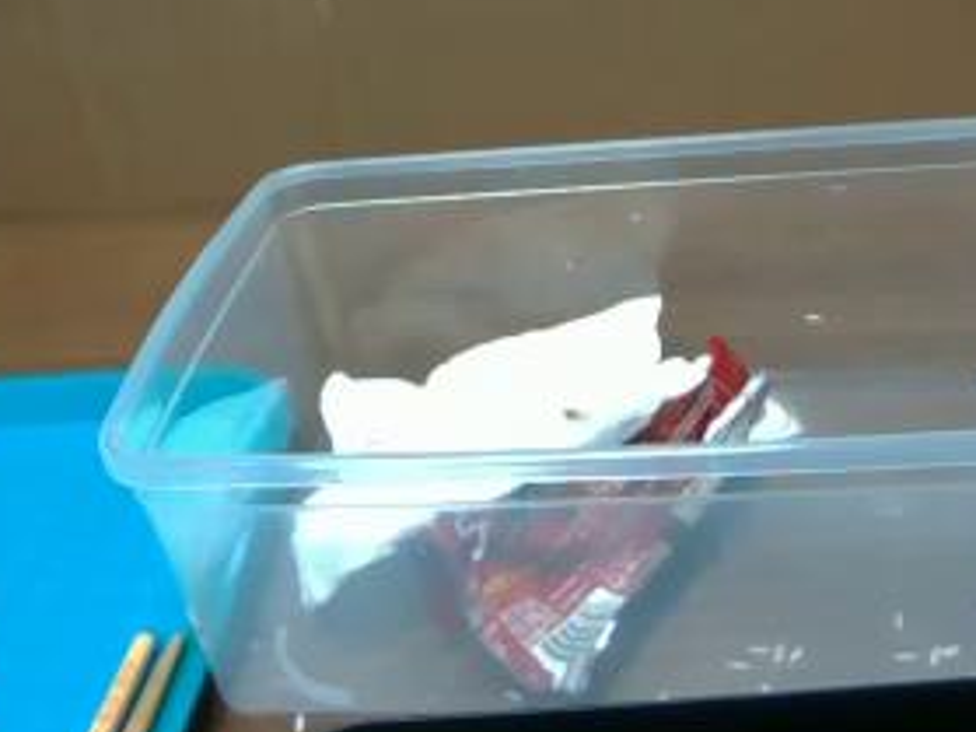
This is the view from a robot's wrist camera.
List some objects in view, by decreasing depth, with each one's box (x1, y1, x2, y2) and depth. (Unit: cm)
white cloth: [290, 294, 710, 609], 40.8 cm
red snack bag: [427, 340, 766, 693], 29.2 cm

